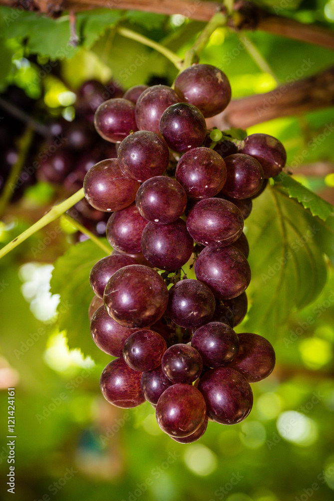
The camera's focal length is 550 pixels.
How much distance separates the camera from the purple grape at pixel (135,296)? about 0.176 meters
Estimate the distance that separates the purple grape at pixel (135,296) and point (178,421). about 0.041 meters
Any idea how far point (192,173) is from point (167,405)? about 0.077 meters
how far away is point (178,363) from the camera in this shot about 0.175 meters
Compute the depth of point (192,173) in camera coordinates. about 0.187 meters
What's the camera's distance to point (167,405)? about 0.174 meters
Find the depth of point (178,421). about 0.171 meters
